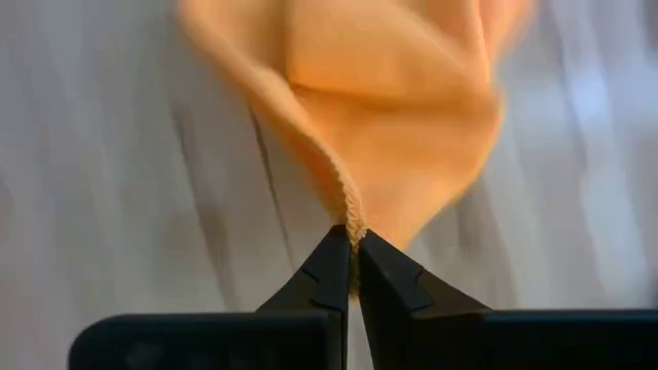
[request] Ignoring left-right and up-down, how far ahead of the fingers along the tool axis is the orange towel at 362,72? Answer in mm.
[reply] 98
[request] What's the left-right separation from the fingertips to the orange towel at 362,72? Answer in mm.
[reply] right: 8
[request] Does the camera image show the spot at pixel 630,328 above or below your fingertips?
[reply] below
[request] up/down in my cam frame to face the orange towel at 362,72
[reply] up
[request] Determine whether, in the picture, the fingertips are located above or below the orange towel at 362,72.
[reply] below
